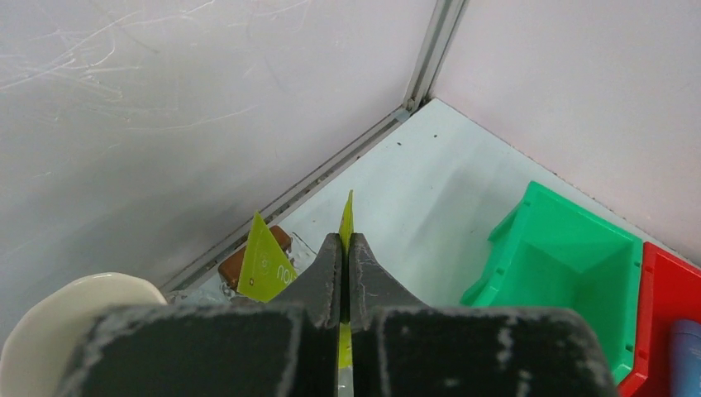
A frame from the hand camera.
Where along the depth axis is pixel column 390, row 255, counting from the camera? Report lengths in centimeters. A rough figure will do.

39 centimeters.

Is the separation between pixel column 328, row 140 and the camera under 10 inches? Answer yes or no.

No.

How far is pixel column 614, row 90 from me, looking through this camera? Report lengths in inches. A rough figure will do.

16 inches.

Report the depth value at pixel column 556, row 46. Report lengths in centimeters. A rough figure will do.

43 centimeters.

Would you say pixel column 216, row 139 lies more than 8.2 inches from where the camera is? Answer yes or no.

Yes.

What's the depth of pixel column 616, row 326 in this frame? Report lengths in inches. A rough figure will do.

12 inches.

